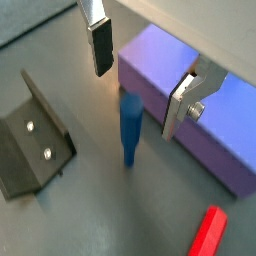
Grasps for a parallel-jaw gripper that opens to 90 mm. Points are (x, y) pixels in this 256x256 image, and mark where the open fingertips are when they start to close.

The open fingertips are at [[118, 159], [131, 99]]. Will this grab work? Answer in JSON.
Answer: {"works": true}

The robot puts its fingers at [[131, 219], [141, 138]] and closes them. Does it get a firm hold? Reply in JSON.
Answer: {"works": false, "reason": "finger_hits_object"}

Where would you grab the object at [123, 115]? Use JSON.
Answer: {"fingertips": [[110, 126], [150, 129]]}

